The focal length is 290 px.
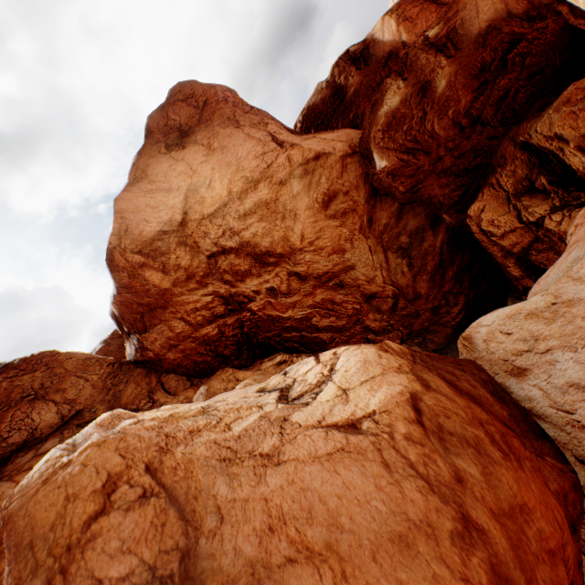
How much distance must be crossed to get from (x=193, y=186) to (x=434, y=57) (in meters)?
12.4

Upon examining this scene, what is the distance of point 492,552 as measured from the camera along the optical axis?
362 cm

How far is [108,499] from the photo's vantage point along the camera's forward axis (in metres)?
4.21

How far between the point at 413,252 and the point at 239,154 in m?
10.9

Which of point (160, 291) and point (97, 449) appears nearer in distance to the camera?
point (97, 449)

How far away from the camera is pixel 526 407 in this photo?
21.8ft

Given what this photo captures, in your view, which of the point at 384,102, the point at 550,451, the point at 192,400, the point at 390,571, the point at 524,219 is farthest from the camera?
the point at 192,400

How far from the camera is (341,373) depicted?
277 inches

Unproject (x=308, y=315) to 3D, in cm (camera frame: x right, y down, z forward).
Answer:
(97, 141, 1766)

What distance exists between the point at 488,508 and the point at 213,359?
1867cm

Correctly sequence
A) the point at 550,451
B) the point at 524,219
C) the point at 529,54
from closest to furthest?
the point at 550,451 → the point at 524,219 → the point at 529,54

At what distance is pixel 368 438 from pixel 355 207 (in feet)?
42.5

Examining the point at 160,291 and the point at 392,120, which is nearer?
the point at 392,120

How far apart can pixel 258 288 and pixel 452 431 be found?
12.8m

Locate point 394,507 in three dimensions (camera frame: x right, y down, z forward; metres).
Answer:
(1.39, 2.93, 3.98)

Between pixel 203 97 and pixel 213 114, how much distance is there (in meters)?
2.05

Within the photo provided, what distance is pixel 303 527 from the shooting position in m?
3.88

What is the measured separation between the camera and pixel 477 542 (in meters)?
3.67

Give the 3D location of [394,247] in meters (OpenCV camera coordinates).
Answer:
(5.49, -2.44, 15.75)

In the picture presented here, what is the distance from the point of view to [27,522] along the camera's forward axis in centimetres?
407

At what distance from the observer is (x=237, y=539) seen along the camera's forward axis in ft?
12.6

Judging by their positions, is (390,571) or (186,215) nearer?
(390,571)

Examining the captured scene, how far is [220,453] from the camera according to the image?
198 inches
